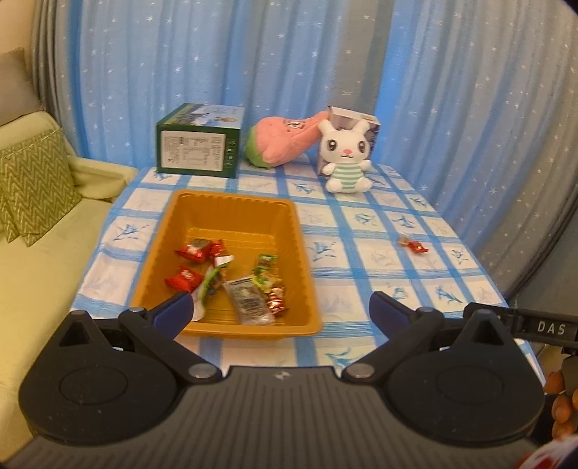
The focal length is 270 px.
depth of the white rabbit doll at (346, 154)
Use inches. Estimated at 24.3in.
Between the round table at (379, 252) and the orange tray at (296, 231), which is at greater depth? The round table.
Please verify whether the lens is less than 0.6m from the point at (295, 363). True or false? true
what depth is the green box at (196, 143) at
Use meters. The depth is 0.581m.
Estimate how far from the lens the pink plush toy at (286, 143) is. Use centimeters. 66.3cm or so.
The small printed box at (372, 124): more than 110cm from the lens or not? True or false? false
